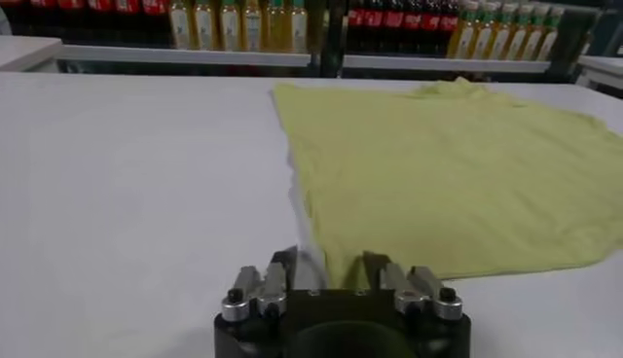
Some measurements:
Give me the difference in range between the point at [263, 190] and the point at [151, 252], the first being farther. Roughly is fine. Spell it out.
seven centimetres
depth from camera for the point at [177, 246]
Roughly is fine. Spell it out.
twenty-three centimetres
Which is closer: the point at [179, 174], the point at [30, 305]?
the point at [30, 305]
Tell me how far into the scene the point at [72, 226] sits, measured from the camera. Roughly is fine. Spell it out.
twenty-four centimetres
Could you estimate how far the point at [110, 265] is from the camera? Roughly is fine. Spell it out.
twenty-one centimetres
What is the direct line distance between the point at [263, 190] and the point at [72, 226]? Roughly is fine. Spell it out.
fifteen centimetres
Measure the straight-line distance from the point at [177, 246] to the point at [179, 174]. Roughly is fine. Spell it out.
nine centimetres
